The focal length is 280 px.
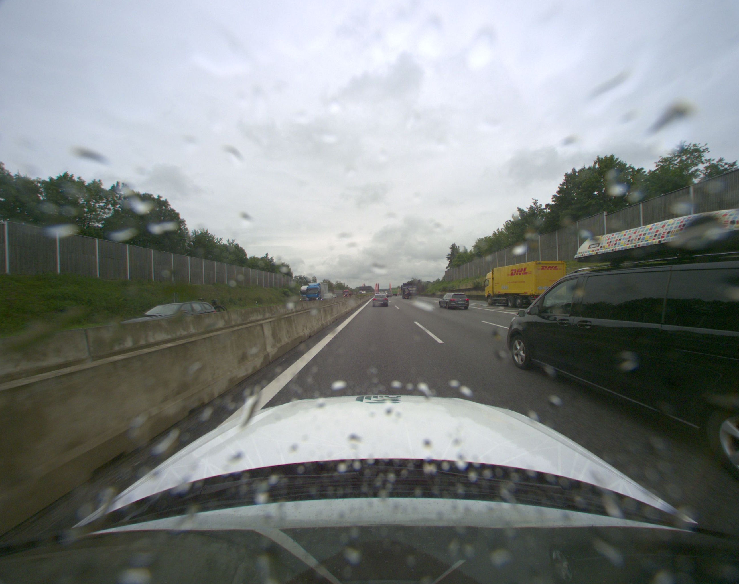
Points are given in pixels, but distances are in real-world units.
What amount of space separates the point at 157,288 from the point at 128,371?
4570 centimetres

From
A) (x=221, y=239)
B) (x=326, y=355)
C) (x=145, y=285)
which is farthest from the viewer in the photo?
(x=221, y=239)

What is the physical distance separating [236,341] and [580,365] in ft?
17.9

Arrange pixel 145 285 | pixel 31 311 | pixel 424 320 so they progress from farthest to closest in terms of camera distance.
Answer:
pixel 145 285 → pixel 31 311 → pixel 424 320

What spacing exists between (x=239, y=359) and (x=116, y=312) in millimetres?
32929

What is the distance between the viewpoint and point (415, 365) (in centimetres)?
564

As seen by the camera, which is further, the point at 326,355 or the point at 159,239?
the point at 159,239

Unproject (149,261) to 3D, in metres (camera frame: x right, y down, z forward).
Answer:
(-33.46, -4.16, 41.11)

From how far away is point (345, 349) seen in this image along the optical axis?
7374 mm

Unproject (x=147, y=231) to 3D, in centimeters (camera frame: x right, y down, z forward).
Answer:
(-3408, -877, 4145)

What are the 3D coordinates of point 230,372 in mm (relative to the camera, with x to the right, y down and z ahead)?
(-2371, 1329, 4544)

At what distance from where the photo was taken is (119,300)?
29.8 meters

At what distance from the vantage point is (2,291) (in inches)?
876

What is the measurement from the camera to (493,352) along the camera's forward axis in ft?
22.5

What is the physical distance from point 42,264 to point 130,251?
1039 cm

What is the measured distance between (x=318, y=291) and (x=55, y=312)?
35.3m

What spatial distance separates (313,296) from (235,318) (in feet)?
139

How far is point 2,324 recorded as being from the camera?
1897 cm

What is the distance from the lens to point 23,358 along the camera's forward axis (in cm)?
511

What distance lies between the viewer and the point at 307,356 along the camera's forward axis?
6633 mm

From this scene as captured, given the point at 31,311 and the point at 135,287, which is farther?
the point at 135,287

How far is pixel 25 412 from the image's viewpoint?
199 cm

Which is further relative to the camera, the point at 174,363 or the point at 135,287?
the point at 135,287
